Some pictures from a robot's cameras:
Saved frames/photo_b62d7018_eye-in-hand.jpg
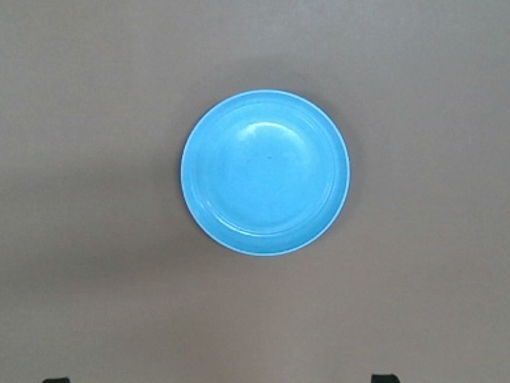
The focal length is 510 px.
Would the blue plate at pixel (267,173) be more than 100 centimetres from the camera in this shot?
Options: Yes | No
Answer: No
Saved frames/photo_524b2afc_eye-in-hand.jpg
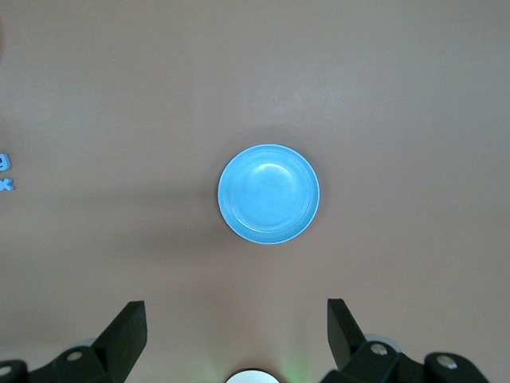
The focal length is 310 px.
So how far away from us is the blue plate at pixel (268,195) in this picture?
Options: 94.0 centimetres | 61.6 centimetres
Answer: 61.6 centimetres
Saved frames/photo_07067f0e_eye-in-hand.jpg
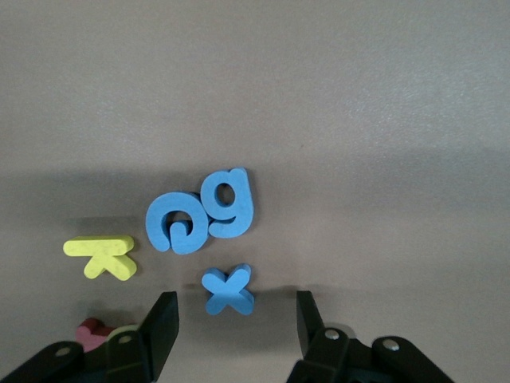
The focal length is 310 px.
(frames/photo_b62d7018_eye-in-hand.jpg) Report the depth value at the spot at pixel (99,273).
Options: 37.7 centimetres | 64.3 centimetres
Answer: 64.3 centimetres
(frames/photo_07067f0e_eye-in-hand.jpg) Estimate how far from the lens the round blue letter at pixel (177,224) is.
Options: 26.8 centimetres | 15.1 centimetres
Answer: 15.1 centimetres
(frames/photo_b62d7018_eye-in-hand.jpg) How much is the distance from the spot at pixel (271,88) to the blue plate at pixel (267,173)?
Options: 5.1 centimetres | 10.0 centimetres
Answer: 10.0 centimetres
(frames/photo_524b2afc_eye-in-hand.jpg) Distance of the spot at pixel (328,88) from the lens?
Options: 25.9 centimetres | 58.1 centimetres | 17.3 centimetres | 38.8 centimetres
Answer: 58.1 centimetres
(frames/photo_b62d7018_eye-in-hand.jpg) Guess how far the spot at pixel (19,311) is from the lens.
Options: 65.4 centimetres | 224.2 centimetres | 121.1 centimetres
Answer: 65.4 centimetres
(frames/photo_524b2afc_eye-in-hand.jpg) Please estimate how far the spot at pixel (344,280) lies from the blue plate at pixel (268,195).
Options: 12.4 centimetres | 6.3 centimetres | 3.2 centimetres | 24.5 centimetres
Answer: 24.5 centimetres
